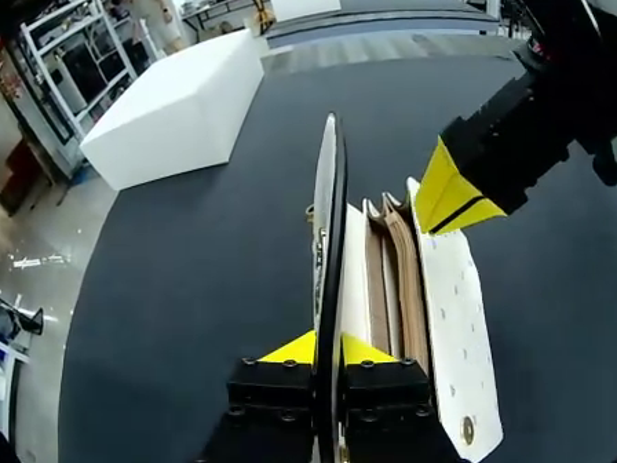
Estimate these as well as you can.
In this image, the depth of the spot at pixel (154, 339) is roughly 32.4 cm.
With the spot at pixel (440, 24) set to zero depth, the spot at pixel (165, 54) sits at 240.1 cm.
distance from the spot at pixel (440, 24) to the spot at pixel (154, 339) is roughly 134.3 cm
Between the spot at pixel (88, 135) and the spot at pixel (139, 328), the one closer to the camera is the spot at pixel (139, 328).
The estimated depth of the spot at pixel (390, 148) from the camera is 42.8 cm.
